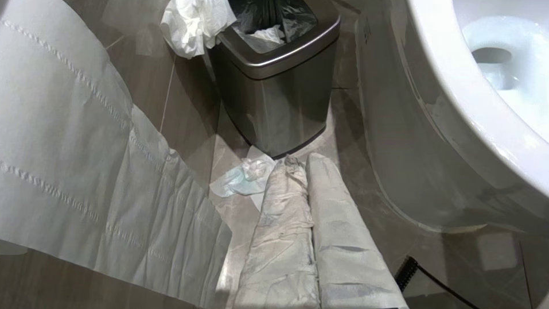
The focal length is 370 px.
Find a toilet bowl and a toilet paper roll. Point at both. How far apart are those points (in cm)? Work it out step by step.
Toilet bowl: pixel (495, 54), depth ≈ 56.5 cm
Toilet paper roll: pixel (41, 167), depth ≈ 14.2 cm
Difference in the image plane ≈ 47.6 cm
Depth difference = 56.5 - 14.2 = 42.3 cm
Distance = √(difference in the image plane² + depth difference²) = √(47.6² + 42.3²) = 63.7 cm
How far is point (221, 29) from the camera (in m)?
0.56
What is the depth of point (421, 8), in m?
0.38
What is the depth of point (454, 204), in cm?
50.2
